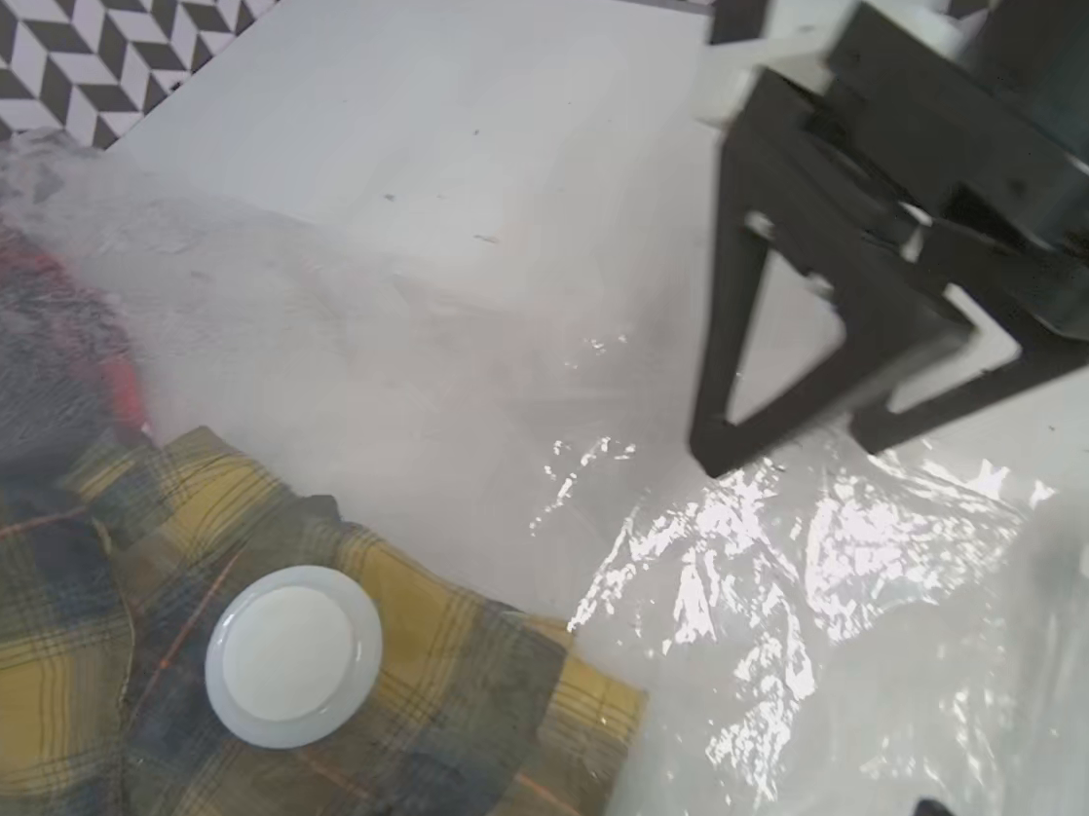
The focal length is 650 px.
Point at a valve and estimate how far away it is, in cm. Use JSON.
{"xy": [294, 654], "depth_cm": 22.6}
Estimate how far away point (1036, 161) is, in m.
0.111
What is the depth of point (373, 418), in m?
0.298
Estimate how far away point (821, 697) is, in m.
0.219
